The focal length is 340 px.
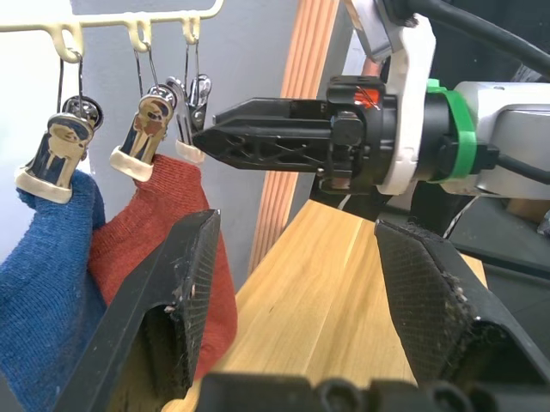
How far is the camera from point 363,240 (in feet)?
1.698

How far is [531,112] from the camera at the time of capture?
0.152m

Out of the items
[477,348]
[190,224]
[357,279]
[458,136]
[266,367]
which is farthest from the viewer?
[357,279]

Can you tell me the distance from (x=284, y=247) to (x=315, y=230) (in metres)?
0.075

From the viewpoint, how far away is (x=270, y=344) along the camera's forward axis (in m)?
0.328

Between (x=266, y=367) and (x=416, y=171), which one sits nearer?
(x=416, y=171)

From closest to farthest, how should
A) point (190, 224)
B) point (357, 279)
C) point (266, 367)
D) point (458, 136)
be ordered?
point (190, 224)
point (458, 136)
point (266, 367)
point (357, 279)

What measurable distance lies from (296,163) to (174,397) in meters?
0.115

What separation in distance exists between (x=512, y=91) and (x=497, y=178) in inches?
1.69

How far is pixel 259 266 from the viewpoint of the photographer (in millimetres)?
431

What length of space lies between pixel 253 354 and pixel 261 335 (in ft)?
0.081

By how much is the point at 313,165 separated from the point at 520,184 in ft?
0.345

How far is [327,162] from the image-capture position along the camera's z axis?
16.3 centimetres

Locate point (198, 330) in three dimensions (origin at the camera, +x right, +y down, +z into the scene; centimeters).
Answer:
(-1.7, 2.8, 7.4)

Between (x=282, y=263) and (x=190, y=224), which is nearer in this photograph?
(x=190, y=224)

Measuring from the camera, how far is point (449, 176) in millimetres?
166

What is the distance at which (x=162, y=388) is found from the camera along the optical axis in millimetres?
69

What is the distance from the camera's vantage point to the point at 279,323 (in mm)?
353

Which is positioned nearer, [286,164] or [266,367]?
[286,164]

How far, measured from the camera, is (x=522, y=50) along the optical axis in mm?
128

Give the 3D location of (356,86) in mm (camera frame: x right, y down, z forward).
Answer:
(39, -56, 159)

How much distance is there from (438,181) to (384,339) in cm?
23.6

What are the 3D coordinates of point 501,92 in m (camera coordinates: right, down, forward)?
(0.110, -0.055, 0.162)
